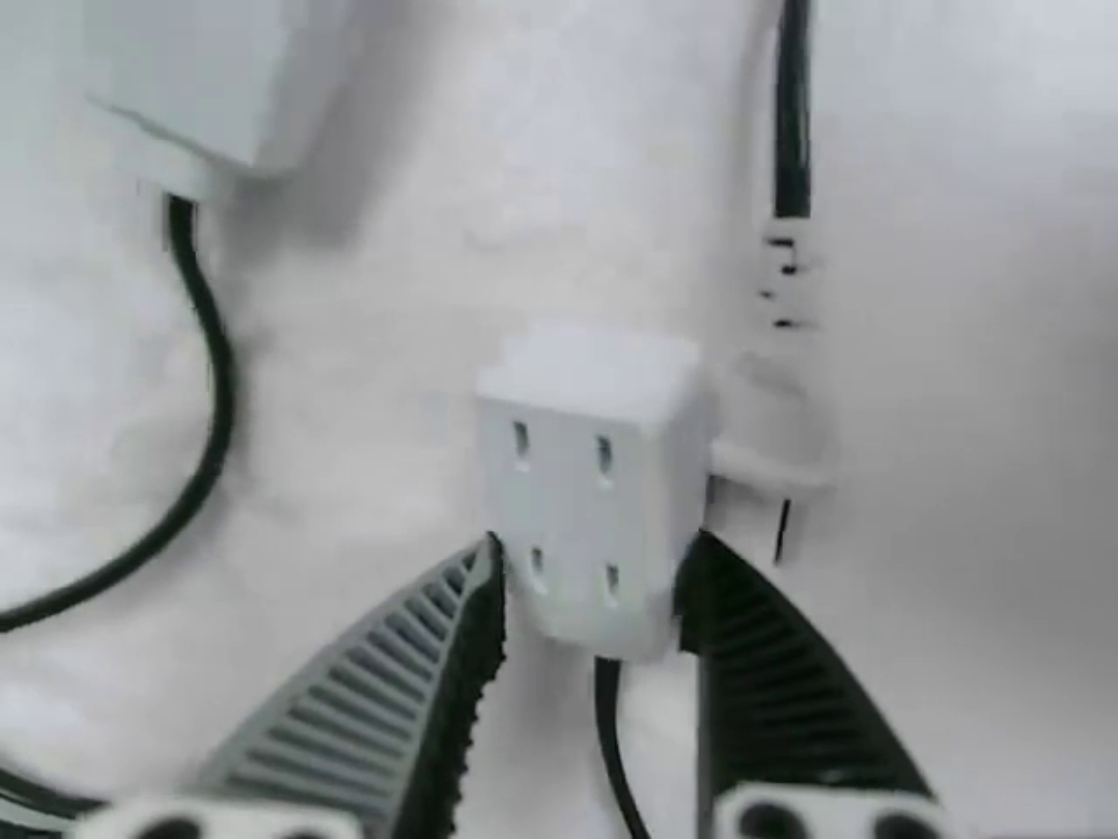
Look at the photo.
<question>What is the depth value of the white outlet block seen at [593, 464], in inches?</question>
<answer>4.4 in.</answer>
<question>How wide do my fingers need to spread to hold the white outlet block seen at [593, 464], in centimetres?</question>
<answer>3.4 cm.</answer>
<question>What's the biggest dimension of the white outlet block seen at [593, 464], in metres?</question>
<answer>0.050 m.</answer>
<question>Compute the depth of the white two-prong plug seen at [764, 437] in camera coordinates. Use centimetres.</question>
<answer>12.0 cm.</answer>
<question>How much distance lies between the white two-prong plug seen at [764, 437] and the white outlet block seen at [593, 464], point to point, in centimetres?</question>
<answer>2.8 cm.</answer>
